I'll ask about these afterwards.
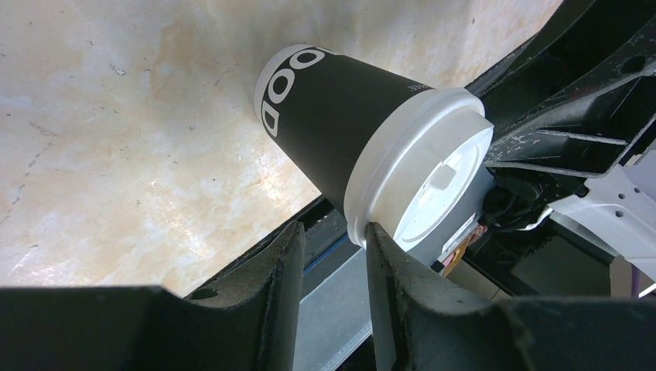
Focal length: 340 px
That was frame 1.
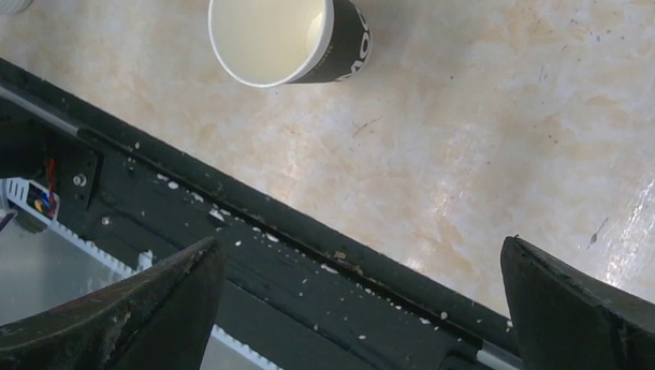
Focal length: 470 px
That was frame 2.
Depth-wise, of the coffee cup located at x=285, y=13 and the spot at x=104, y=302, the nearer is the spot at x=104, y=302.
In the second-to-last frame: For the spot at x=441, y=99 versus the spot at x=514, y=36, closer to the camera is the spot at x=441, y=99.
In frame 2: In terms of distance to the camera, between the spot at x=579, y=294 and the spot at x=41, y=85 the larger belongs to the spot at x=41, y=85.
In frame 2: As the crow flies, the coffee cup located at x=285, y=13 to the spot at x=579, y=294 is 12.7 inches.
